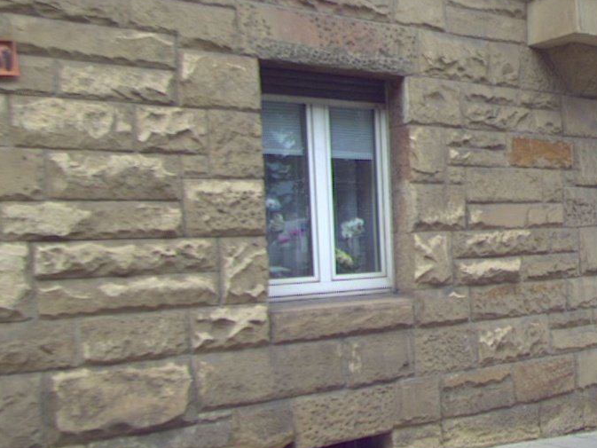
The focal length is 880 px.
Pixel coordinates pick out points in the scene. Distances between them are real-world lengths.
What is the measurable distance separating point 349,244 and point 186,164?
1933 mm

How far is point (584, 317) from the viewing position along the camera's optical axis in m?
8.07

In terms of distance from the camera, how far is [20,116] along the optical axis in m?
5.72

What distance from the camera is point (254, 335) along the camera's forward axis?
637cm

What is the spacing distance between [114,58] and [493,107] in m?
3.25

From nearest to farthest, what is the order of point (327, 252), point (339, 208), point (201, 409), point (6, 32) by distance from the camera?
point (6, 32)
point (201, 409)
point (327, 252)
point (339, 208)

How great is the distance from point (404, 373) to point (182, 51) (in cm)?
287

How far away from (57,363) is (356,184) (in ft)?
9.80

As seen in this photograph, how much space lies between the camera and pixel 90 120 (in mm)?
5915

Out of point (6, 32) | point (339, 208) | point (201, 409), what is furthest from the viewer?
point (339, 208)

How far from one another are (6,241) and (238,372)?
1.70m

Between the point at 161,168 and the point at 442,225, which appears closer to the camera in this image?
the point at 161,168

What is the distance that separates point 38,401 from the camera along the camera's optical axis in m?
5.66

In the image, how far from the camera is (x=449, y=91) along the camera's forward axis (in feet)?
24.1

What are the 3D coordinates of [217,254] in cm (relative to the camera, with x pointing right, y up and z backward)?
(-53, -20, -628)

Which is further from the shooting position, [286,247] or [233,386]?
[286,247]

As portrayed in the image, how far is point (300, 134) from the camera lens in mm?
7265

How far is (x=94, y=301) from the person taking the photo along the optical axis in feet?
19.3

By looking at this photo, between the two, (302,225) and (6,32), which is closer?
(6,32)

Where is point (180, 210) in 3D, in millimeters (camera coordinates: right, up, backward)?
(-762, 81, -6191)

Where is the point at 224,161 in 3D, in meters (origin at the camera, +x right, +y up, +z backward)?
(-0.48, 0.41, -6.33)

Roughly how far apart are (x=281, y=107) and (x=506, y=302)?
8.24ft

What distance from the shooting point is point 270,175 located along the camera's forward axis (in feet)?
24.2
